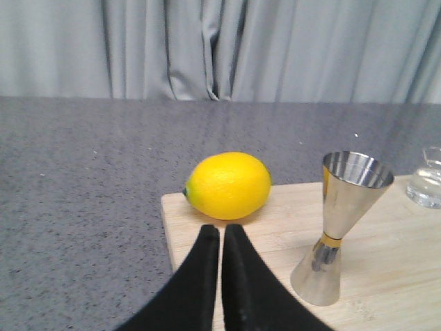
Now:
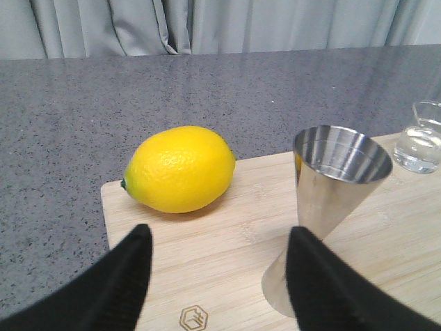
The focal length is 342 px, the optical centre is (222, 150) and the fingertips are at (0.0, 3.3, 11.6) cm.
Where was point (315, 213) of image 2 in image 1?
[336, 213]
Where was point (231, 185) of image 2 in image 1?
[266, 203]
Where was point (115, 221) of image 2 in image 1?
[174, 222]
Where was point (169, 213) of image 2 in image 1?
[217, 219]
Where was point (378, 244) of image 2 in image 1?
[389, 259]
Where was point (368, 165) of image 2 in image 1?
[376, 179]
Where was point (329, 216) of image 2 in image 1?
[347, 215]
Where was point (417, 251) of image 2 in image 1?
[423, 267]
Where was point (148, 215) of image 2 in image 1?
[199, 220]
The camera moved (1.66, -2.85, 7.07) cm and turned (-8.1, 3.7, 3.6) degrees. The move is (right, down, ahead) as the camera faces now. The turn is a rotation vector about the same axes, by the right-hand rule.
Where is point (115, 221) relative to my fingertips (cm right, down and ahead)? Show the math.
Match in image 1: (174, 222)
Lens distortion: small
Corrected for the turn = (174, 222) rotated by (8.1, -3.7, -3.6) degrees = (156, 177)
Shift in y = 177 - 221 = -44 px
Pixels from centre = 177 - 150 = 27 px
Depth = (focal length * move down - pixels from centre * move ahead) / shift = (342 * (-2.85) - 27 * 7.07) / (-44) = (-974.7 - 190.89) / (-44) = -1165.59 / (-44) = 26.5 cm
Right of the camera ~ -8.2 cm
Down from the camera ~ 5.4 cm
From the fingertips = (right, down, depth) - fingertips = (-8.2, 5.4, 26.5) - (0.0, 3.3, 11.6) = (-8.2, 2.1, 14.9) cm
Between the fingers? no
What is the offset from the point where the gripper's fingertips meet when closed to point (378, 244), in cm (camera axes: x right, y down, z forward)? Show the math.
Match in image 1: (389, 259)
Lens distortion: small
Corrected for the turn = (389, 259) rotated by (8.1, -3.7, -3.6) degrees = (362, 196)
Shift in y = 196 - 244 = -48 px
Pixels from centre = 196 - 150 = 46 px
Depth = (focal length * move down - pixels from centre * move ahead) / shift = (342 * (-2.85) - 46 * 7.07) / (-48) = (-974.7 - 325.22) / (-48) = -1299.92 / (-48) = 27.1 cm
Right of the camera ~ 12.2 cm
Down from the camera ~ 7.4 cm
From the fingertips = (right, down, depth) - fingertips = (12.2, 7.4, 27.1) - (0.0, 3.3, 11.6) = (12.2, 4.1, 15.5) cm
Between the fingers? no
